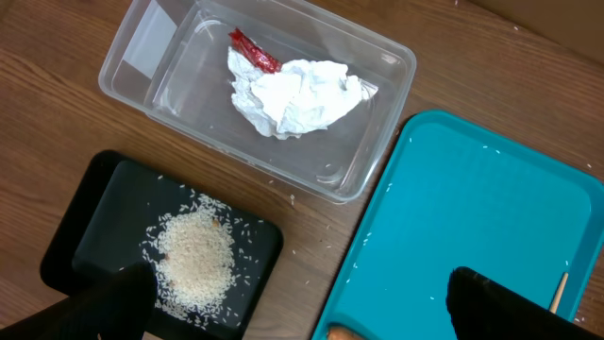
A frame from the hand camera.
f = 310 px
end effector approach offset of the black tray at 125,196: 292 millimeters.
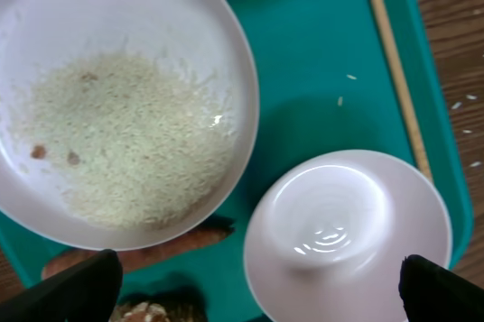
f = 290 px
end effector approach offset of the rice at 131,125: 113 millimeters.
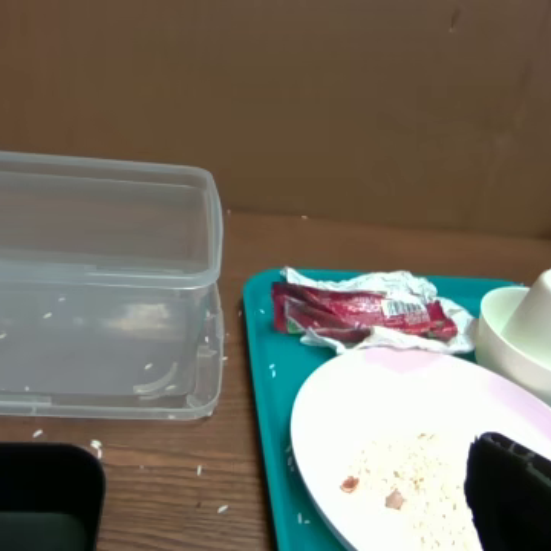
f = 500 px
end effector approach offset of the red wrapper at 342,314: 255 millimeters.
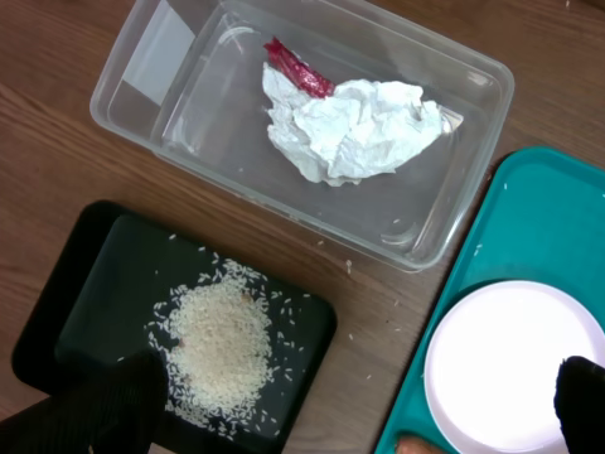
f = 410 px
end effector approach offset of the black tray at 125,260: 294 millimeters.
